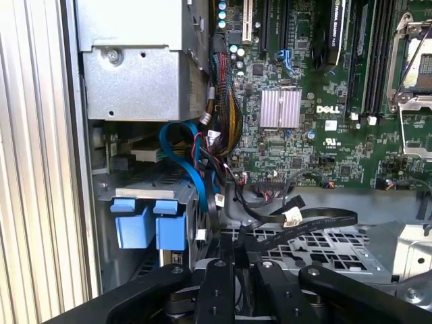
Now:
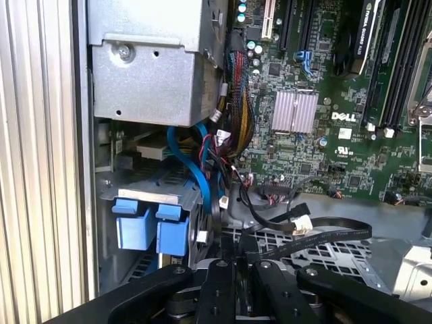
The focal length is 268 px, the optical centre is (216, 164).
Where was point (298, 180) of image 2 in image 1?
[290, 174]
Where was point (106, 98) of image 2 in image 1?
[99, 101]
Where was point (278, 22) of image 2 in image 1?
[257, 25]
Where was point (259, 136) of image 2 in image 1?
[249, 134]
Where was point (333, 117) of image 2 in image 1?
[318, 111]
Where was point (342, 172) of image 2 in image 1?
[332, 163]
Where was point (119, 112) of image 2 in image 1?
[111, 113]
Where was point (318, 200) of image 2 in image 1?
[313, 193]
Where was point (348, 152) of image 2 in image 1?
[336, 143]
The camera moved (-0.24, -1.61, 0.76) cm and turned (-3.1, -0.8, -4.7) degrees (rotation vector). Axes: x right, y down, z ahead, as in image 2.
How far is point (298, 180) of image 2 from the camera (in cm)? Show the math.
Same point in image 1: (290, 174)
Lens distortion: small
Without the rotation = (290, 174) rotated by (3.1, 0.8, 4.7) degrees = (293, 166)
Parallax in y = 166 - 180 = -14 px
Pixels from centre = 166 - 164 = 2 px
Depth = (focal length × move down - pixels from centre × move ahead) / parallax = (268 × (-1.61) - 2 × 0.76) / (-14) = (-431.48 - 1.52) / (-14) = -433 / (-14) = 30.9 cm
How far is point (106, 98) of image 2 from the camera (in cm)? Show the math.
Same point in image 1: (99, 101)
Lens distortion: small
Without the rotation = (99, 101) rotated by (3.1, 0.8, 4.7) degrees = (108, 77)
Parallax in y = 77 - 98 = -21 px
Pixels from centre = 77 - 164 = -87 px
Depth = (focal length × move down - pixels from centre × move ahead) / parallax = (268 × (-1.61) - (-87) × 0.76) / (-21) = (-431.48 - (-66.12)) / (-21) = -365.36 / (-21) = 17.4 cm
